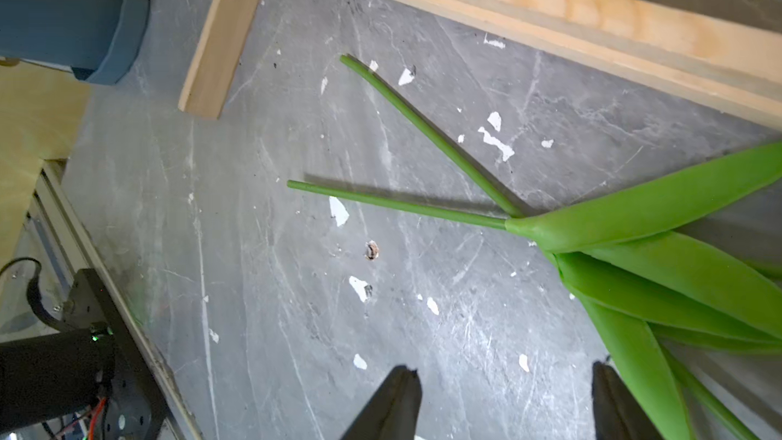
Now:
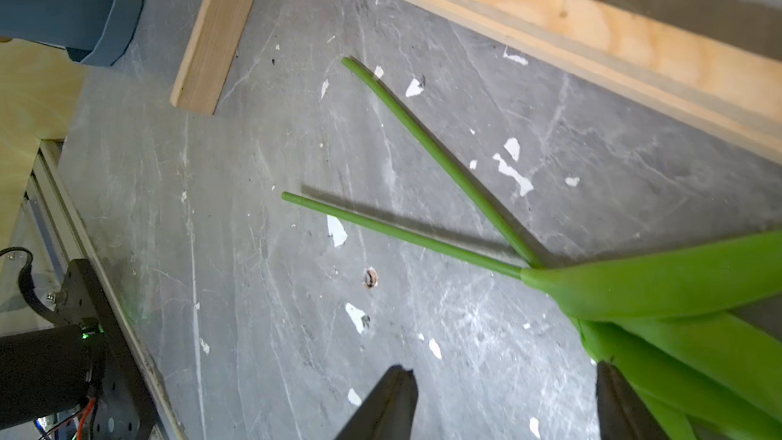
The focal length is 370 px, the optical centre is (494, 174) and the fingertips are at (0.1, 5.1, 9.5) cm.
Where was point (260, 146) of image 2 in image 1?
[264, 143]
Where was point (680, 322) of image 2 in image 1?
[637, 243]
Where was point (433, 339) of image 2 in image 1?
[431, 297]
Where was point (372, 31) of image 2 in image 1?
[366, 30]
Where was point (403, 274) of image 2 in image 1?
[402, 243]
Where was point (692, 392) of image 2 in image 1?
[650, 301]
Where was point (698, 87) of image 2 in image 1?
[633, 38]
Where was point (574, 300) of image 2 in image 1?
[550, 238]
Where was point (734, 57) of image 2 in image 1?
[660, 12]
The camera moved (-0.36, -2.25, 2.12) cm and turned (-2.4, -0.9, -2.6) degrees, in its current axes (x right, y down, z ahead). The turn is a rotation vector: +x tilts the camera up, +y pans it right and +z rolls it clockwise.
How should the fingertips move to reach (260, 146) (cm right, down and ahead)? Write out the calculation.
Same point in image 1: (264, 143)
Lens distortion: small
Without the rotation = (264, 143) rotated by (2.4, 0.9, 2.6) degrees = (273, 117)
Parallax in y = 117 - 146 = -29 px
Pixels from centre = 117 - 174 = -57 px
Depth = (focal length * move down - pixels from centre * move ahead) / parallax = (370 * (-2.25) - (-57) * 2.12) / (-29) = (-832.5 - (-120.84)) / (-29) = -711.66 / (-29) = 24.5 cm
Right of the camera = (x - centre x) * depth / focal length = (260 - 494) * 24.5 / 370 = -15.5 cm
Down from the camera = (y - centre y) * depth / focal length = (146 - 174) * 24.5 / 370 = -1.9 cm
Offset = (right, down, depth) - fingertips = (-15.5, -1.9, 24.5) - (0.1, 5.1, 9.5) = (-15.6, -7.0, 15.0) cm
Between the fingers? no
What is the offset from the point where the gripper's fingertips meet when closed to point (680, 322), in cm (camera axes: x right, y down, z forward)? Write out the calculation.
Same point in image 1: (637, 243)
Lens distortion: small
Without the rotation = (637, 243) rotated by (2.4, 0.9, 2.6) degrees = (640, 234)
Parallax in y = 234 - 322 = -88 px
Pixels from centre = 234 - 174 = 60 px
Depth = (focal length * move down - pixels from centre * move ahead) / parallax = (370 * (-2.25) - 60 * 2.12) / (-88) = (-832.5 - 127.2) / (-88) = -959.7 / (-88) = 10.9 cm
Right of the camera ~ 5.5 cm
Down from the camera ~ 4.0 cm
Offset = (right, down, depth) - fingertips = (5.5, 4.0, 10.9) - (0.1, 5.1, 9.5) = (5.4, -1.1, 1.4) cm
Between the fingers? no
